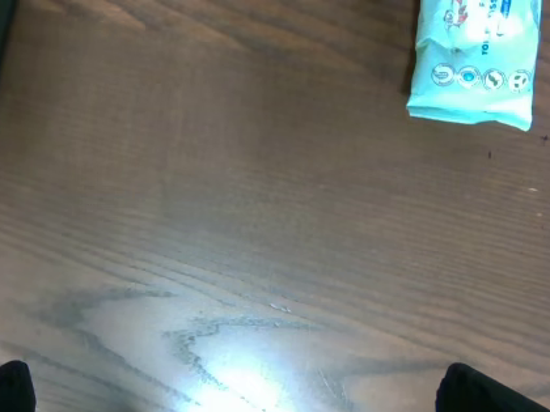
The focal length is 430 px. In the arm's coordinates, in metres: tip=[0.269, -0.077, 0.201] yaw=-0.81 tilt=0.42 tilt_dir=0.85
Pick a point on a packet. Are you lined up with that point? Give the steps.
Packet: at (478, 39)
Going straight down, the gripper lands at: (241, 271)
Error right in the picture ≈ 0.143 m
Error up in the picture ≈ 0.149 m
Picture right, in the arm's axes = (cos(yaw), sin(yaw)) = (cos(-0.81), sin(-0.81)) = (0.689, -0.724)
Picture up, in the arm's axes = (-sin(yaw), cos(yaw)) = (0.724, 0.689)
Move = error right · picture right + error up · picture up = 0.143 · (0.689, -0.724) + 0.149 · (0.724, 0.689) = (0.206, -0.001) m
Goal = tip + move = (0.269, -0.077) + (0.206, -0.001) = (0.475, -0.078) m
Distance to move = √(0.206² + (-0.001)²) = 0.206 m
Lined up (within 0.02 m)? 0.206 ≥ 0.02, so no
